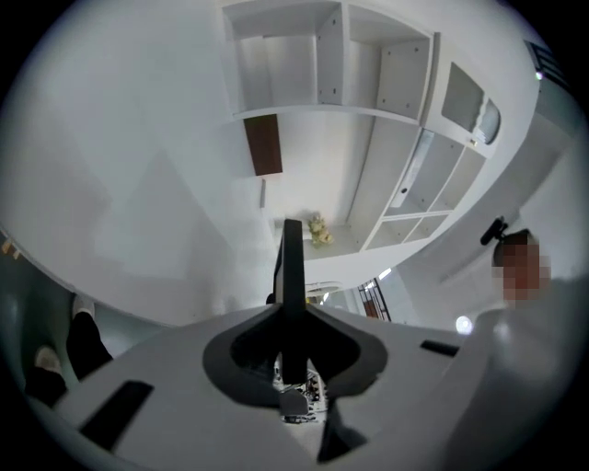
**I'd like the distance from the camera to the dark brown box seen at (263, 145). [centimeters]**
38.5

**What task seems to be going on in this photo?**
A black gripper seems to be being used to handle or arrange items on a shelf.

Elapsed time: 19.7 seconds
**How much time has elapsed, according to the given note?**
The elapsed time is 19.7 seconds.

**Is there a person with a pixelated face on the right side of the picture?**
Yes, a person with a pixelated face is on the right side.

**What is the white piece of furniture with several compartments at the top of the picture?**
It is a white shelving unit.

